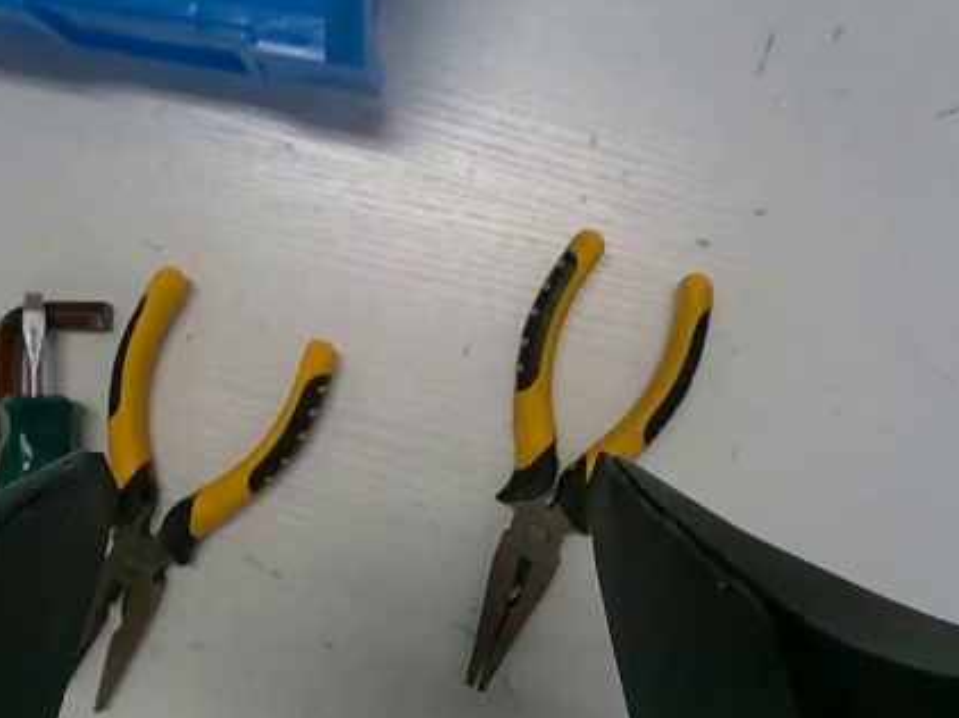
### Scanning the image like a line of Arabic text, which would you come to first, the yellow-handled steel pliers at pixel [546, 498] or the stubby green-handled screwdriver at pixel [35, 419]?
A) the yellow-handled steel pliers B) the stubby green-handled screwdriver
A

### Taking error as where the robot ended minus where it should be, in image x increasing rightward: if it should be at the yellow-handled steel pliers at pixel [546, 498] but ended at the stubby green-handled screwdriver at pixel [35, 419], is the error negative or positive?
A) negative B) positive
A

